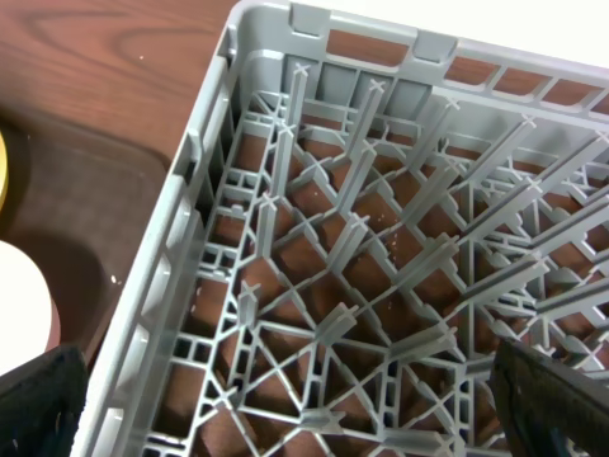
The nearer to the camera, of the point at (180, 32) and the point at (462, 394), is the point at (462, 394).
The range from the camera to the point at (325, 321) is 28.0 centimetres.
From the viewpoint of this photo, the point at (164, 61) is 39.1 centimetres away.
